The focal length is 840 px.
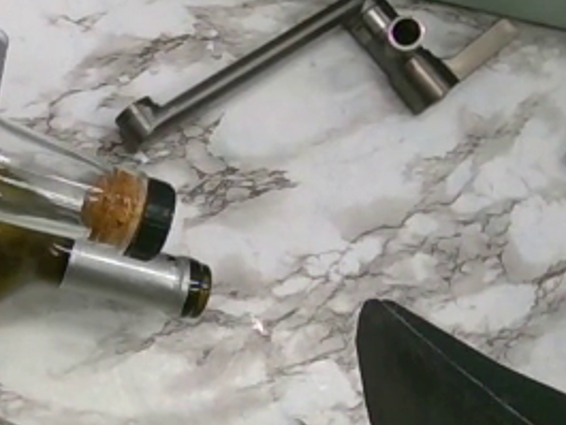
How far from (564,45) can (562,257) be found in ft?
0.510

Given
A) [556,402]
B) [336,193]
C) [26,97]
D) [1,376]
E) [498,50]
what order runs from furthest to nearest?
1. [498,50]
2. [336,193]
3. [26,97]
4. [1,376]
5. [556,402]

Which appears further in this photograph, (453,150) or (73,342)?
(453,150)

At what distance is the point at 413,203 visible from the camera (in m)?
0.519

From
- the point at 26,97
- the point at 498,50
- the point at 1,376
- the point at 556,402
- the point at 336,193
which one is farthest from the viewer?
the point at 498,50

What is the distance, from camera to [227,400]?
435 mm

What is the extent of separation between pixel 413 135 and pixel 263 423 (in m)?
0.205

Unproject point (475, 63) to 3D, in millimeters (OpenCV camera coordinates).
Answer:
(115, -91, 534)

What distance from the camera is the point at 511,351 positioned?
51.5 cm

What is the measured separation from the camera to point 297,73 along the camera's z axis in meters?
0.517

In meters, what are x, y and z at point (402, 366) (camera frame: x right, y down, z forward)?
(0.017, 0.023, 0.129)

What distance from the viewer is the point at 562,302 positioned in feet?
1.775

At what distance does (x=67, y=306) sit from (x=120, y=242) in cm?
15.5

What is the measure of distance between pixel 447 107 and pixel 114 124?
21.9cm

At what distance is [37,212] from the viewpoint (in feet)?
0.894

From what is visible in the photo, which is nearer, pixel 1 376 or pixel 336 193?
pixel 1 376

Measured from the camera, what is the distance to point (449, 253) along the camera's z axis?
51.9cm

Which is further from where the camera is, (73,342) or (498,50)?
(498,50)

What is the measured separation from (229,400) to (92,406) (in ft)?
0.237

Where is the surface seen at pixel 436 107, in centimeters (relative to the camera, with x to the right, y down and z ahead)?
(9.5, -6.6, 55.0)

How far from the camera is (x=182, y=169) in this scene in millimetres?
465

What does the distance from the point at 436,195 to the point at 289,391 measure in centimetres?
15.9

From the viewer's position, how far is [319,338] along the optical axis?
1.531 ft
